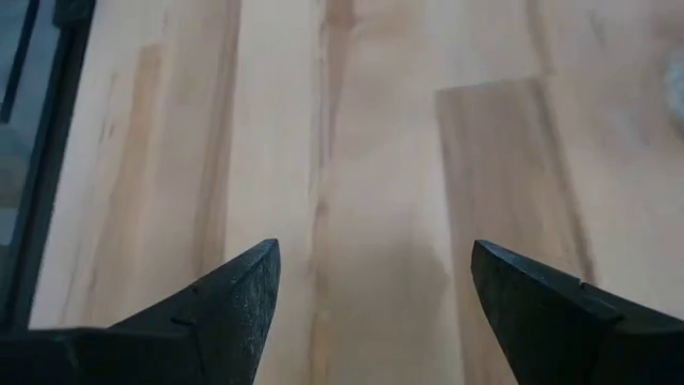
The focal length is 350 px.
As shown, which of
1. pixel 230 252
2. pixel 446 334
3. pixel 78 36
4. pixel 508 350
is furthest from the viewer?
pixel 78 36

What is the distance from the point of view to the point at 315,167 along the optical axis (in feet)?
0.470

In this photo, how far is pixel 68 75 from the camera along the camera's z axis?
0.191 meters

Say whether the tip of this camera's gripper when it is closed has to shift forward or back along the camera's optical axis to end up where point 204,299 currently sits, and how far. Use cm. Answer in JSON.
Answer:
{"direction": "back", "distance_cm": 4.2}

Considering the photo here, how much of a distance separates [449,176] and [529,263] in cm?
4.9

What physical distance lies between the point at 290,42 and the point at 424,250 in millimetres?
112

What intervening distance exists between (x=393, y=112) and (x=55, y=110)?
0.597ft

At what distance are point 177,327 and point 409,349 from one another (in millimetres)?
85

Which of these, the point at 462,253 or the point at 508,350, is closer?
the point at 508,350

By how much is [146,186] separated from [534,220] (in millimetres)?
165

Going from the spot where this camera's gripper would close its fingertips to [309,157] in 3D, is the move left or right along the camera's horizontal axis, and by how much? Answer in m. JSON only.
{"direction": "left", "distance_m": 0.025}

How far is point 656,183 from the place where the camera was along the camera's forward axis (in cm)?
11.2

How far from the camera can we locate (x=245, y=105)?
0.523 ft

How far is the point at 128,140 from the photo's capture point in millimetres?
172

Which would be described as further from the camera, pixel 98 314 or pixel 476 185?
pixel 98 314

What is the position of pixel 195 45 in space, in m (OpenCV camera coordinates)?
(-0.076, -0.075, 0.176)

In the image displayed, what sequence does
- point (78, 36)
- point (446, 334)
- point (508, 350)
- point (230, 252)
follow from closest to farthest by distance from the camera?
point (508, 350)
point (446, 334)
point (230, 252)
point (78, 36)

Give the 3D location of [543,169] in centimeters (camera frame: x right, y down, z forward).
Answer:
(7.1, -0.8, 12.2)

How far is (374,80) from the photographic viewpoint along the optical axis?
0.480ft

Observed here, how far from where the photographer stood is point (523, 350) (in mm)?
81

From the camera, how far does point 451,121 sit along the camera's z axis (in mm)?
134

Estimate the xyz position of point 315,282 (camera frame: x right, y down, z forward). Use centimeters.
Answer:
(-1.0, 3.4, 13.2)

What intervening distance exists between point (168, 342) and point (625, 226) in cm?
13.3

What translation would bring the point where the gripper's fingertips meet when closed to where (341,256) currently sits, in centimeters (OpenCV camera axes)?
(-1.1, 0.5, 2.3)

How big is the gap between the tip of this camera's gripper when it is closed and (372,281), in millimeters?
23

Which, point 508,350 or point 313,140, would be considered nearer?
point 508,350

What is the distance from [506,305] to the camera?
0.088 meters
